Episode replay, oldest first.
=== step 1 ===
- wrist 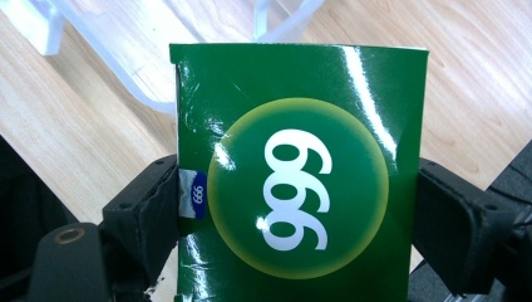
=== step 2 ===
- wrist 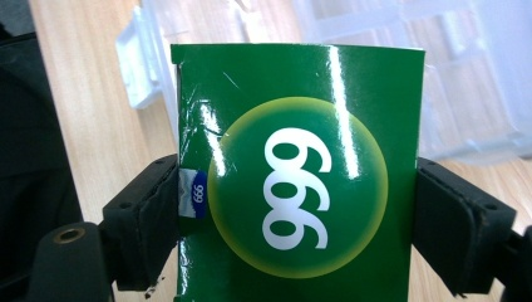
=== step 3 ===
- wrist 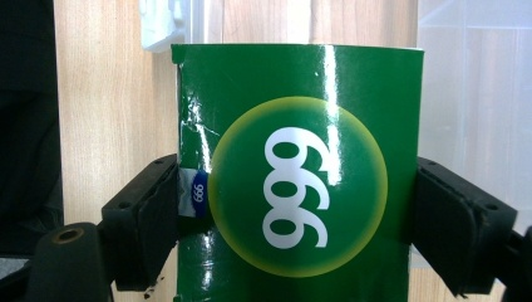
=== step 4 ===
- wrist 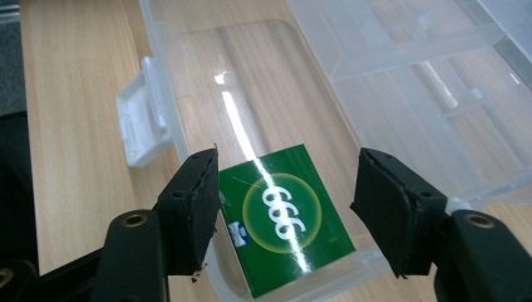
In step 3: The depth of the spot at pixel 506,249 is 6.3 centimeters.
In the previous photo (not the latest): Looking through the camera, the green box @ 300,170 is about 8.1 centimeters away.
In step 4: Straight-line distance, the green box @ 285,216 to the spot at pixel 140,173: 16.1 centimeters.
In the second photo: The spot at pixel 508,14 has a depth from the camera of 33.9 centimeters.
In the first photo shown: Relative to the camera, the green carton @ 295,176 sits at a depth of 8.2 centimeters.
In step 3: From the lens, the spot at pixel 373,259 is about 8.5 centimeters away.
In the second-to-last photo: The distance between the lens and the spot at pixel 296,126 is 8.0 centimeters.
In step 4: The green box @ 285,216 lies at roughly 18.4 centimeters from the camera.
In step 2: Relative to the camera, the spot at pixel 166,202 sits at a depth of 7.7 centimeters.
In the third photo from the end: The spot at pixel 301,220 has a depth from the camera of 8.3 centimeters.
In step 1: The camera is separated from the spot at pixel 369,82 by 7.8 centimeters.
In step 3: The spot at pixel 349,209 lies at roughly 8.2 centimeters from the camera.
